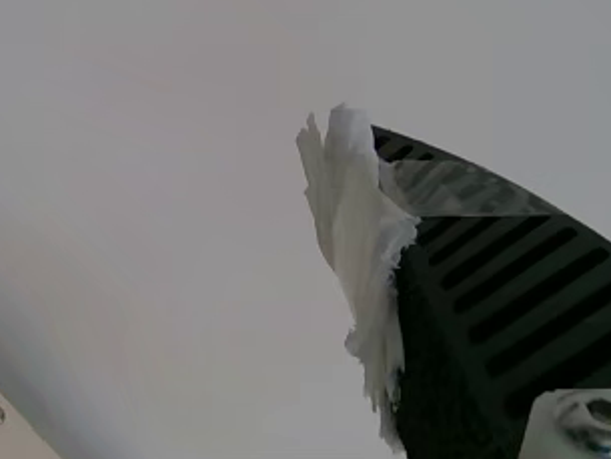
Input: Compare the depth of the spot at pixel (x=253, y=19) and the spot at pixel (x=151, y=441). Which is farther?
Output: the spot at pixel (x=151, y=441)
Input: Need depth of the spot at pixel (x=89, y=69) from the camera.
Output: 46.2 centimetres
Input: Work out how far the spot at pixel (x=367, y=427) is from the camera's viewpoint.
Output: 78.7 centimetres
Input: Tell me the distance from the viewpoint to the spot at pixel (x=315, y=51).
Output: 46.7 centimetres
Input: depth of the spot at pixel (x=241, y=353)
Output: 68.9 centimetres
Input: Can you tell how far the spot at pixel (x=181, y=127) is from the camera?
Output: 50.3 centimetres
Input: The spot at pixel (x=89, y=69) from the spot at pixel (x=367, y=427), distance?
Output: 46.9 centimetres
